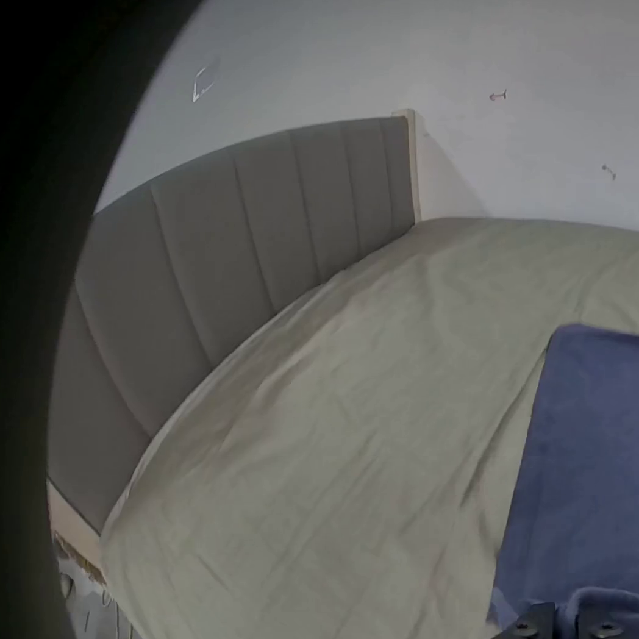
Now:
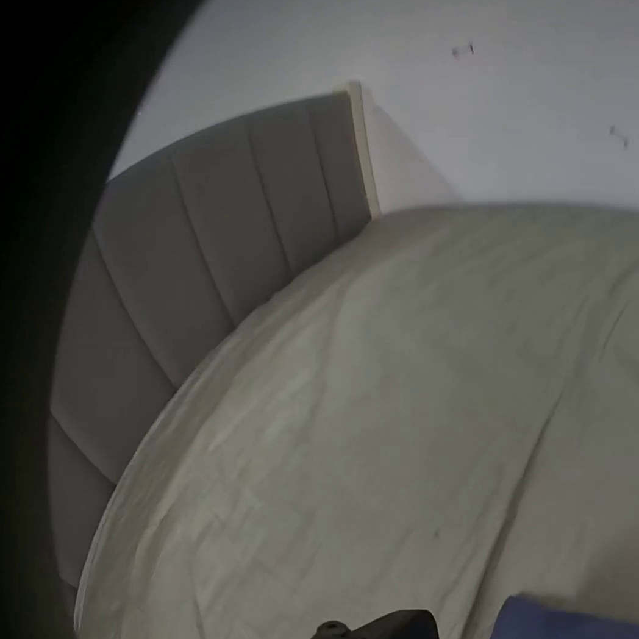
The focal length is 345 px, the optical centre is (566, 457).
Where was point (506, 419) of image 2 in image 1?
[547, 314]
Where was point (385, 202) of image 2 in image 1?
[425, 211]
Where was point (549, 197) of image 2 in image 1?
[555, 217]
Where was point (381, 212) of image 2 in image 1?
[421, 219]
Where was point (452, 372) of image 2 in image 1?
[513, 298]
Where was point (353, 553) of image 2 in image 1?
[469, 354]
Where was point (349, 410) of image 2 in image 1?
[452, 309]
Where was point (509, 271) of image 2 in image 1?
[536, 259]
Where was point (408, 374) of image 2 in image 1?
[486, 297]
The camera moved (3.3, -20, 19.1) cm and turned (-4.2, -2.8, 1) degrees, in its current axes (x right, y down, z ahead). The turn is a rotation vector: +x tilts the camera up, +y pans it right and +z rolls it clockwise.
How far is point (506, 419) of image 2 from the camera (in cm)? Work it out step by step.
Match in image 1: (547, 314)
Lens distortion: too large to triangulate
Depth ≈ 24.1 cm
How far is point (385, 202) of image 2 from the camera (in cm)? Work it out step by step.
Match in image 1: (425, 211)
Lens distortion: too large to triangulate
Depth ≈ 63.5 cm
